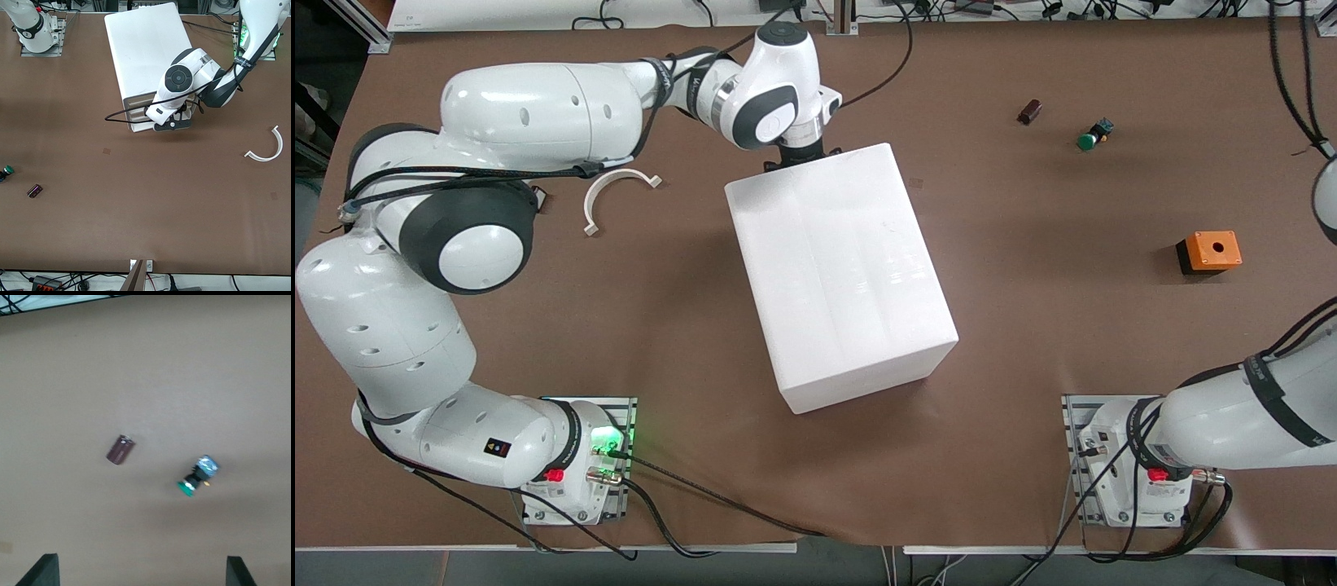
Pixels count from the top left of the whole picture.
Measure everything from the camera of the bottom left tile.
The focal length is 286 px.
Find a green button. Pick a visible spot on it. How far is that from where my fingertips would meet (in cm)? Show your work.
Where the fingertips would meet: pixel (145, 562), depth ≈ 16.4 cm
Green button: pixel (195, 478), depth ≈ 51.9 cm
Ahead = object depth - fingertip depth = 51.9 - 16.4 = 35.5 cm
Right of the fingertips ≈ 6.8 cm
Down from the fingertips ≈ -2.4 cm
Total distance = √(ahead² + right² + down²) = √(35.5² + 6.8² + (-2.4)²) = 36.2 cm
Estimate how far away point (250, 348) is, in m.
0.513
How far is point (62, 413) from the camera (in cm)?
55.2
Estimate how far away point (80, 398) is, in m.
0.547
